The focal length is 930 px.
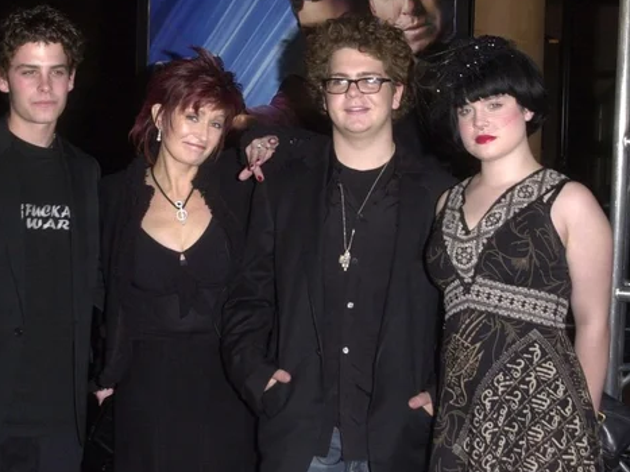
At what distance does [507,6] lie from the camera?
482 cm

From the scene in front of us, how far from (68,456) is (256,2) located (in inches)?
115

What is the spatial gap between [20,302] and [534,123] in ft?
4.97

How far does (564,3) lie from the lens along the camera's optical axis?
997 centimetres

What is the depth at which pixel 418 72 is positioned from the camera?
8.55ft

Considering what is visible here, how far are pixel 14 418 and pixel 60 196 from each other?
2.19 ft

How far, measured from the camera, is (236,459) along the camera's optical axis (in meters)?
2.84

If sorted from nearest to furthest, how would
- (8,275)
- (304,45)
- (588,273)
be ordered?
(588,273) < (8,275) < (304,45)

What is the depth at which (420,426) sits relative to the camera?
247 cm

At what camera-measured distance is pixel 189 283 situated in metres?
2.74

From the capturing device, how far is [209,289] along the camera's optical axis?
278cm

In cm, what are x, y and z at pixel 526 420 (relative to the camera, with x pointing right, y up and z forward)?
(49, -43, 217)

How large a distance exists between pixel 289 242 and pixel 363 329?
0.31 m

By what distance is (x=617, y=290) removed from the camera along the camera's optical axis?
3.14 meters

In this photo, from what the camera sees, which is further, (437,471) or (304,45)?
(304,45)

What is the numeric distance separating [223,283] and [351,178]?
552 millimetres

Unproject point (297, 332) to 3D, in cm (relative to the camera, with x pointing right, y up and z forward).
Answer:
(-5, -25, 244)

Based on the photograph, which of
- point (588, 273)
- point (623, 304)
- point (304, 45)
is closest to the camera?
point (588, 273)

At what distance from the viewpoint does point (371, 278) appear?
2438mm

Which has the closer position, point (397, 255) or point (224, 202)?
point (397, 255)

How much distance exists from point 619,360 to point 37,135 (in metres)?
2.05

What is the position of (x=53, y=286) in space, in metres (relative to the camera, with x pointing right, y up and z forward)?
(-0.77, -0.15, 2.73)

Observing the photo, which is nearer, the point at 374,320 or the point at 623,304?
the point at 374,320
